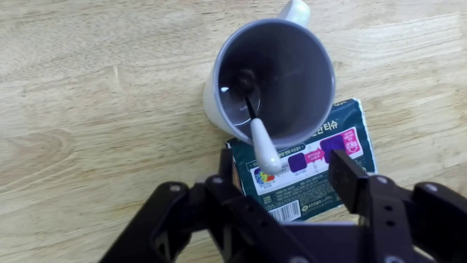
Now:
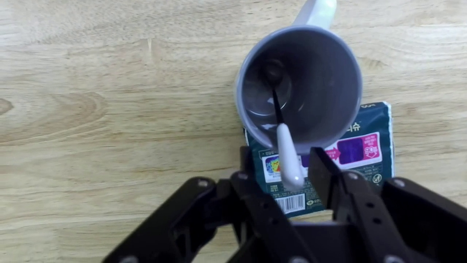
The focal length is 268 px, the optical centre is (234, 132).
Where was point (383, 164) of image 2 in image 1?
[365, 158]
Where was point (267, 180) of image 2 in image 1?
[259, 192]
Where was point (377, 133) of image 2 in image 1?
[353, 128]
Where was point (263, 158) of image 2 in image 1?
[251, 170]
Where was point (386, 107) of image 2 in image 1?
[357, 102]
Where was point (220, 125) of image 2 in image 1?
[201, 145]
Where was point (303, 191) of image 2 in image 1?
[296, 196]
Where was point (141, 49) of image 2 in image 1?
[107, 76]
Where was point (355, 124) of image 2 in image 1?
[333, 122]
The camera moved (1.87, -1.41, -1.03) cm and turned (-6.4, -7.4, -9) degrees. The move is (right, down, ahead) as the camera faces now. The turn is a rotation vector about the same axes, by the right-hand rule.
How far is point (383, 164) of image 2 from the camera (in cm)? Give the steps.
In image 1: (365, 158)
Lens distortion: small
Without the rotation = (365, 158) rotated by (6.4, 7.4, 9) degrees = (406, 153)
Shift in x = 406 − 383 = 23 px
Pixels from centre = 406 − 234 = 172 px
Depth = (focal length × move right − pixels from centre × move ahead) ÷ shift = (268 × 1.87 − 172 × (-1.03)) ÷ 23 = (501.16 − (-177.16)) ÷ 23 = 678.32 ÷ 23 = 29.5 cm
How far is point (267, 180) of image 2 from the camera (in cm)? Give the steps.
In image 1: (259, 192)
Lens distortion: small
Without the rotation = (259, 192) rotated by (6.4, 7.4, 9) degrees = (286, 168)
Shift in x = 286 − 267 = 19 px
Pixels from centre = 286 − 234 = 52 px
Depth = (focal length × move right − pixels from centre × move ahead) ÷ shift = (268 × 1.87 − 52 × (-1.03)) ÷ 19 = (501.16 − (-53.56)) ÷ 19 = 554.72 ÷ 19 = 29.2 cm
